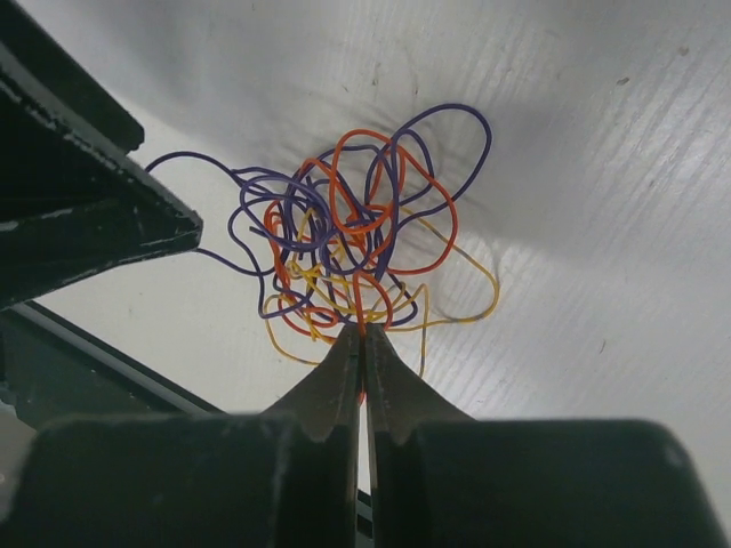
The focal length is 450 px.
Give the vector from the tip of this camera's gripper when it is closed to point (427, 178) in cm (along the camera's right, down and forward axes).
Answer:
(2.6, -5.8, 2.8)

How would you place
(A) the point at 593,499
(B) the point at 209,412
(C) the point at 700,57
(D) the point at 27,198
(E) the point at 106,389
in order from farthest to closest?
(E) the point at 106,389 → (B) the point at 209,412 → (C) the point at 700,57 → (D) the point at 27,198 → (A) the point at 593,499

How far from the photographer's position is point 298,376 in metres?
0.26

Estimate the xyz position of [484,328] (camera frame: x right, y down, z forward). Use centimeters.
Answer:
(5.3, 2.1, 19.9)

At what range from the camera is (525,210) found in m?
0.17

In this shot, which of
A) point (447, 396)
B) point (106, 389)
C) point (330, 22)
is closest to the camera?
point (330, 22)

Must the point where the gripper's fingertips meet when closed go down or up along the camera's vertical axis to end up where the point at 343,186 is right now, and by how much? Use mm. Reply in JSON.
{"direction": "up", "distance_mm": 58}

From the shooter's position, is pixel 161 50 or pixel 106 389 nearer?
pixel 161 50

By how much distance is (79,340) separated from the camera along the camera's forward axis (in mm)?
334

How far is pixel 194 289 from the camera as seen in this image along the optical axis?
0.26 metres

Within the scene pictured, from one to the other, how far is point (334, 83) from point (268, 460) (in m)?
0.17

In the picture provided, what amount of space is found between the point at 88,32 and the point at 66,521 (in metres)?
0.25

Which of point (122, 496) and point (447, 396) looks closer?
point (122, 496)

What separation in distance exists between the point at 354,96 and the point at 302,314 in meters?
0.10

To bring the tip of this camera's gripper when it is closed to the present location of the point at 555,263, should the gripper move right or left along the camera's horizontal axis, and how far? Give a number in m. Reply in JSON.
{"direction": "right", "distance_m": 0.076}

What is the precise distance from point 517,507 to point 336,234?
16.6 cm

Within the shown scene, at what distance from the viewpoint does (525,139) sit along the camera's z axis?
16.0 cm

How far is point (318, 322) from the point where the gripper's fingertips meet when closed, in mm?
70

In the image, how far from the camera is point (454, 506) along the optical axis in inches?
1.16

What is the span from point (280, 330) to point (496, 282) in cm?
12.2

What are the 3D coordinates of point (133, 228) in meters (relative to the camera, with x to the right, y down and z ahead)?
(-0.069, -0.015, 0.131)

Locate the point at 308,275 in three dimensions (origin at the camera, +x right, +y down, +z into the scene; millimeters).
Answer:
(-25, -2, 195)

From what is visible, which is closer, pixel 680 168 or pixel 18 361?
pixel 680 168

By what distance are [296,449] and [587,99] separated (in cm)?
15.5

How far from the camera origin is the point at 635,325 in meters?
0.17

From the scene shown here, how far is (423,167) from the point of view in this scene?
17.9 centimetres

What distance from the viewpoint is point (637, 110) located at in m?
0.14
